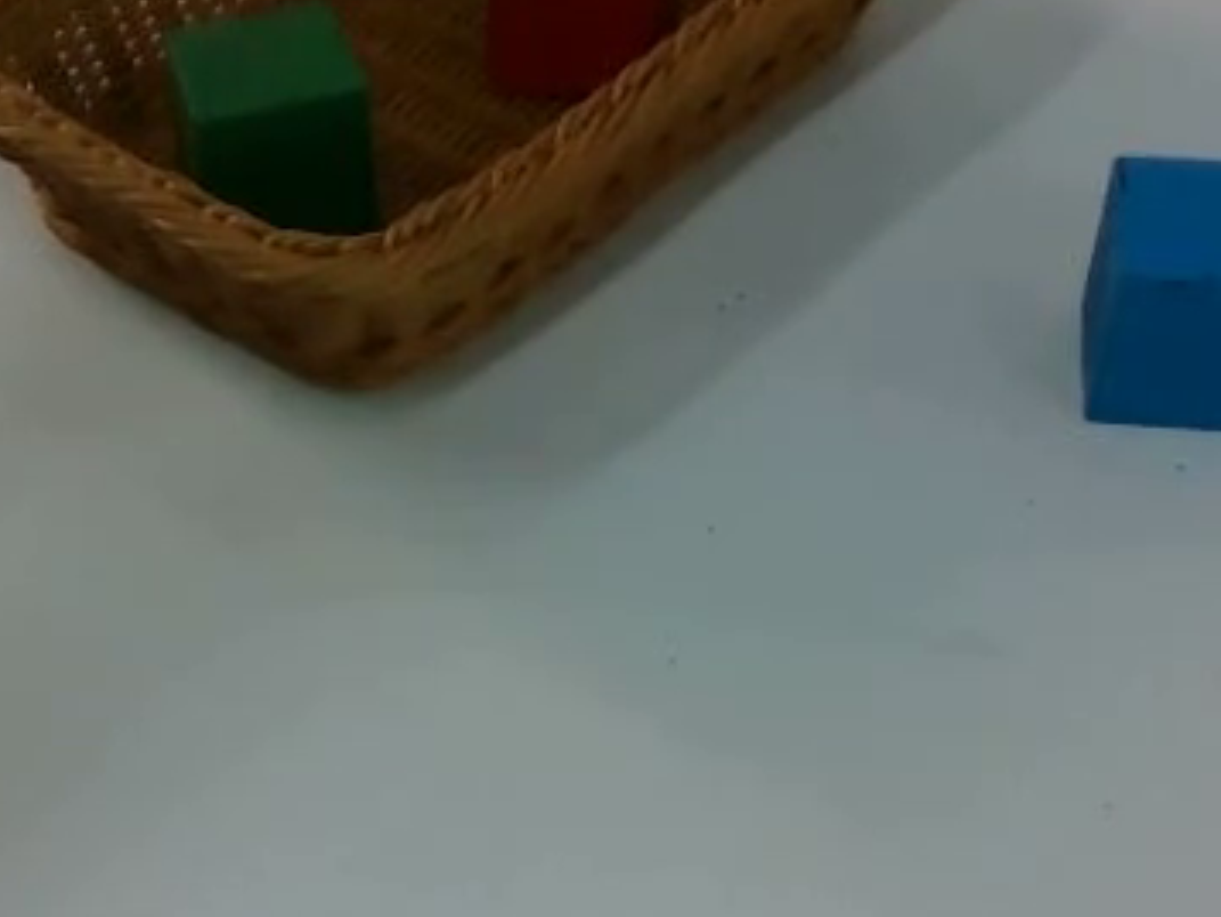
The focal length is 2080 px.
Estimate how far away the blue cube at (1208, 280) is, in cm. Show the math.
Real size ~ 6.8 cm
Opposite edges: (1200, 428), (1215, 158)
Size in the image = sqrt((1215 - 1200)**2 + (428 - 158)**2) = 270 px
Depth = focal length * real size / size in the image = 2080 * 6.8 / 270 = 52.4 cm
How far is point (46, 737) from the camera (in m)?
0.51
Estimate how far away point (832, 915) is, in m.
0.46
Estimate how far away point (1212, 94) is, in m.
0.64
